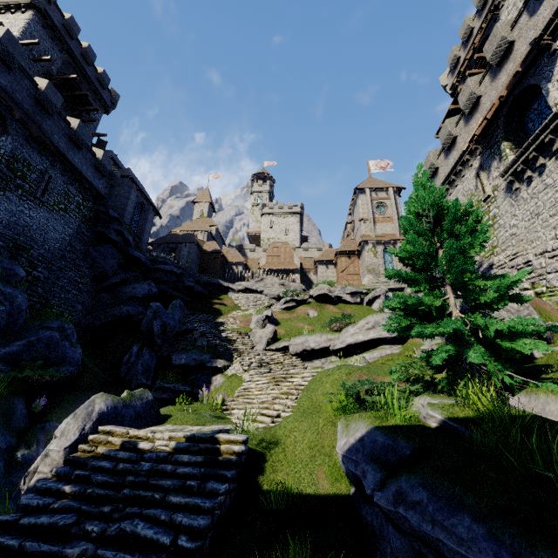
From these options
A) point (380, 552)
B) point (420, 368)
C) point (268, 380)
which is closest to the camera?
point (380, 552)

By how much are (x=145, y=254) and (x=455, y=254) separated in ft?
106

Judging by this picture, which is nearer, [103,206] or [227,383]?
[227,383]

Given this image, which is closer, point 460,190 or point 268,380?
point 268,380

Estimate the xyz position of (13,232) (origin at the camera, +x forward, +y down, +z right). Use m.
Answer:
(17.77, -2.97, -16.91)

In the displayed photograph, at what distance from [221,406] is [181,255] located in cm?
3120

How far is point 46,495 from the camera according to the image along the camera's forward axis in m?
5.46

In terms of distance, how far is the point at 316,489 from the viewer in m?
6.21

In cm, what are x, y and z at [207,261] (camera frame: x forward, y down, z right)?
(4225, -257, -1089)

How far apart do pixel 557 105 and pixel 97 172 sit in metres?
31.4

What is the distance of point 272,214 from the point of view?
7256 centimetres

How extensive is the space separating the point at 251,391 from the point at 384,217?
3468 centimetres

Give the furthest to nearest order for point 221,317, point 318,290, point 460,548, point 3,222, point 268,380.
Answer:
1. point 318,290
2. point 221,317
3. point 3,222
4. point 268,380
5. point 460,548

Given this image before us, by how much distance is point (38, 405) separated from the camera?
12.0 meters

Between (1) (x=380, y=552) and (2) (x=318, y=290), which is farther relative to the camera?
(2) (x=318, y=290)

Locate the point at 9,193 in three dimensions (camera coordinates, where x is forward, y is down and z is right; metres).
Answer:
(17.58, -5.36, -17.00)

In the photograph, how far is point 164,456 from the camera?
633 cm

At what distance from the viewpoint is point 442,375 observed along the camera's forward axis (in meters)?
7.35

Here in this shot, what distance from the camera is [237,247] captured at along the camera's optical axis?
62969 millimetres

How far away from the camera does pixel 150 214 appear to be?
33719 millimetres

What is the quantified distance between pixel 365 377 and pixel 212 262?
35522 mm

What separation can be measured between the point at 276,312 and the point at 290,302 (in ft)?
5.80

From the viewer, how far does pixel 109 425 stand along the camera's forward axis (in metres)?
7.46
